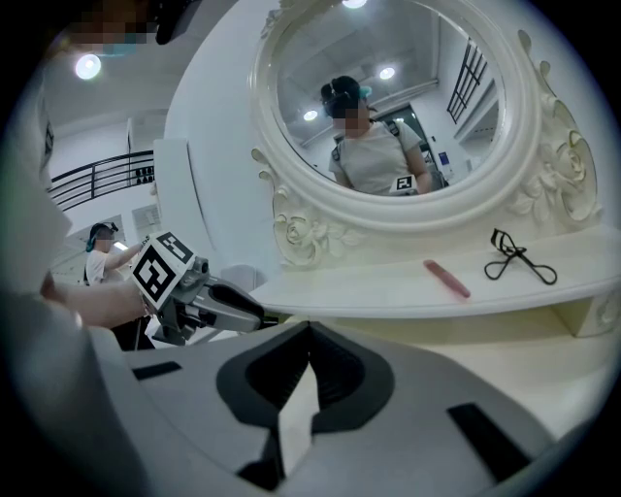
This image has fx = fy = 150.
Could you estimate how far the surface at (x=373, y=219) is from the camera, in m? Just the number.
0.21
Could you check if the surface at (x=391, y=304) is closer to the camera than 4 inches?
Nope.
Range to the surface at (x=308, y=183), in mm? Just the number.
250
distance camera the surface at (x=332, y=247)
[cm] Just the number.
28
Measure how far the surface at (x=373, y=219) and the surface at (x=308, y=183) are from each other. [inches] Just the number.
5
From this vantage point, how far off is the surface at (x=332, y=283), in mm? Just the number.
235
